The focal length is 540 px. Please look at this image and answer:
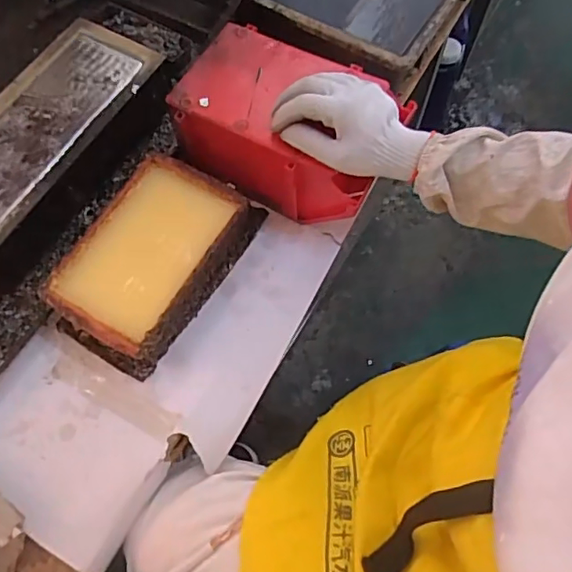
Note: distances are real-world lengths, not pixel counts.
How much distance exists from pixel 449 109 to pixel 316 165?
132.6cm

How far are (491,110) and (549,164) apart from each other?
1.351 m

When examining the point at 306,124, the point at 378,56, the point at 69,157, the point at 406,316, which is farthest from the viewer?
the point at 406,316

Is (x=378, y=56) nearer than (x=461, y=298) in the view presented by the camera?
Yes

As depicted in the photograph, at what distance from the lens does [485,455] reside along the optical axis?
46.3 cm

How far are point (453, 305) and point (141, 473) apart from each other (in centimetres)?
108.0

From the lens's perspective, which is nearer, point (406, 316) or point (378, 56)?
point (378, 56)

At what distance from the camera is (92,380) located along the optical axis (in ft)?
1.877

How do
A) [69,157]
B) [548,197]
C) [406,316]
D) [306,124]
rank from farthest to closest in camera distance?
[406,316]
[69,157]
[306,124]
[548,197]

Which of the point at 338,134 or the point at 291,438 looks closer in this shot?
the point at 338,134

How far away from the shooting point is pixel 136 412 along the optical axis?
0.559m

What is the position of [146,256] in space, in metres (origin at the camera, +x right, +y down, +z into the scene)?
(-0.144, -0.032, 0.558)

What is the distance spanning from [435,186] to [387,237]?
101.8 cm

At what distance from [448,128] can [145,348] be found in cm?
143.7

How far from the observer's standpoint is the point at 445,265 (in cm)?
147.4

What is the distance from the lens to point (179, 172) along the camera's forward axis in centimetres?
58.8

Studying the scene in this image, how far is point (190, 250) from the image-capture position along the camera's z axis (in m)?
0.561

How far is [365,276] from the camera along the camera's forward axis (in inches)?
57.91

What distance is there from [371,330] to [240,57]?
3.161 ft

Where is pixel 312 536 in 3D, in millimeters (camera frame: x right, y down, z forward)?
(23, 220, 511)

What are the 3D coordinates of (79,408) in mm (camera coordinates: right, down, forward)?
(-211, 123, 564)

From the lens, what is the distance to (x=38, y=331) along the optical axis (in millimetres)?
586

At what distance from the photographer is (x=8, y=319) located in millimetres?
598
